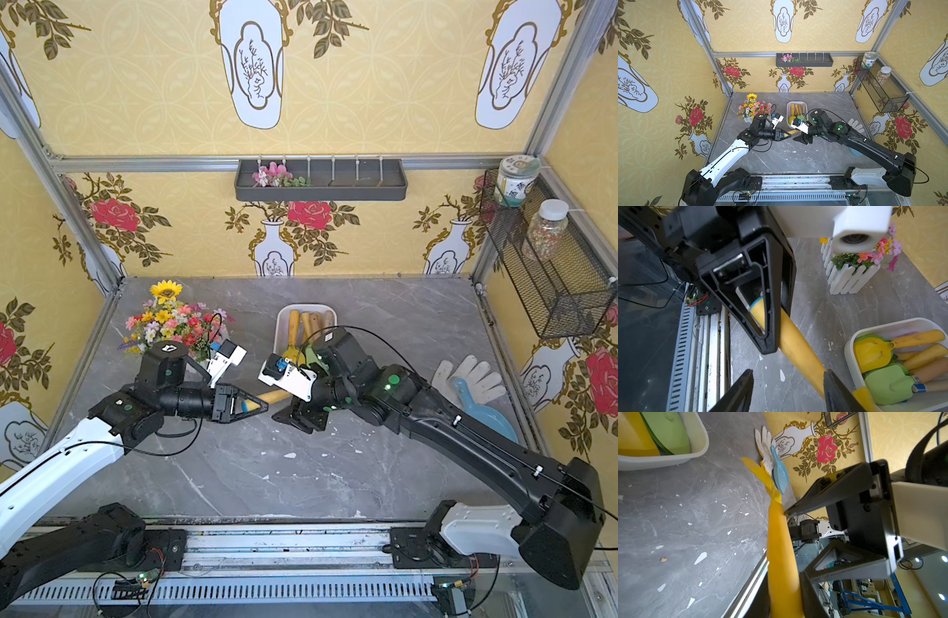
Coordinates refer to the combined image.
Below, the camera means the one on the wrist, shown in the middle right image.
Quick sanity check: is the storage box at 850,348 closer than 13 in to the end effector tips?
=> Yes.
